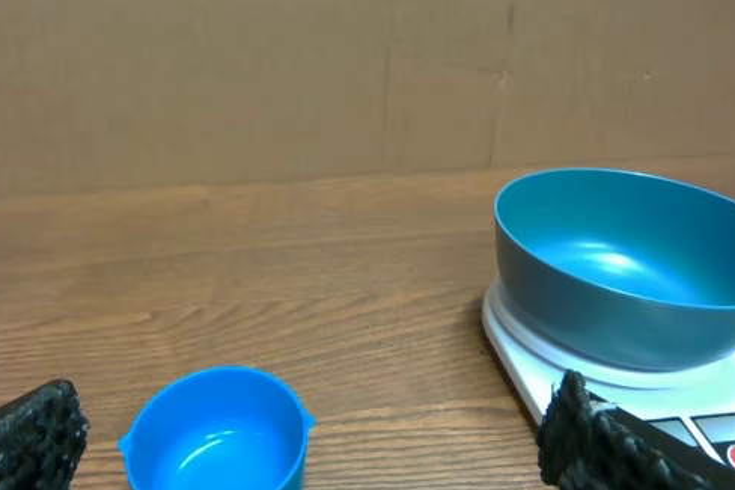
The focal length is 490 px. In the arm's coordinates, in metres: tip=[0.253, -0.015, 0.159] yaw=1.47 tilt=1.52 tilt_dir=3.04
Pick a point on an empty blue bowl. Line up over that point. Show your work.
Empty blue bowl: at (646, 269)
Spot straight below the gripper: below the picture
Error right in the picture ≈ 0.240 m
Error up in the picture ≈ 0.232 m
Picture right, in the arm's axes = (cos(yaw), sin(yaw)) = (cos(1.47), sin(1.47)) = (0.101, 0.995)
Picture up, in the arm's axes = (-sin(yaw), cos(yaw)) = (-0.995, 0.101)
Move = error right * picture right + error up * picture up = 0.240 * (0.101, 0.995) + 0.232 * (-0.995, 0.101) = (-0.207, 0.262) m
Goal = tip + move = (0.253, -0.015) + (-0.207, 0.262) = (0.046, 0.247) m
Length of the move = sqrt((-0.207)^2 + 0.262^2) = 0.334 m
Lined up before the move (within 0.02 m)? 0.334 >= 0.02, so no
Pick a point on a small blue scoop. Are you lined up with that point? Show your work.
Small blue scoop: at (216, 437)
Spot straight below the gripper: below the picture
Error right in the picture ≈ -0.058 m
Error up in the picture ≈ 0.118 m
Picture right, in the arm's axes = (cos(yaw), sin(yaw)) = (cos(1.47), sin(1.47)) = (0.101, 0.995)
Picture up, in the arm's axes = (-sin(yaw), cos(yaw)) = (-0.995, 0.101)
Move = error right * picture right + error up * picture up = -0.058 * (0.101, 0.995) + 0.118 * (-0.995, 0.101) = (-0.123, -0.046) m
Goal = tip + move = (0.253, -0.015) + (-0.123, -0.046) = (0.130, -0.061) m
Length of the move = sqrt((-0.123)^2 + (-0.046)^2) = 0.131 m
Lined up (within 0.02 m)? 0.131 >= 0.02, so no
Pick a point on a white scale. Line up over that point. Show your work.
White scale: at (683, 404)
Spot straight below the gripper: below the picture
Error right in the picture ≈ 0.209 m
Error up in the picture ≈ 0.129 m
Picture right, in the arm's axes = (cos(yaw), sin(yaw)) = (cos(1.47), sin(1.47)) = (0.101, 0.995)
Picture up, in the arm's axes = (-sin(yaw), cos(yaw)) = (-0.995, 0.101)
Move = error right * picture right + error up * picture up = 0.209 * (0.101, 0.995) + 0.129 * (-0.995, 0.101) = (-0.107, 0.221) m
Goal = tip + move = (0.253, -0.015) + (-0.107, 0.221) = (0.146, 0.206) m
Length of the move = sqrt((-0.107)^2 + 0.221^2) = 0.246 m
Lined up before the move (within 0.02 m)? 0.246 >= 0.02, so no
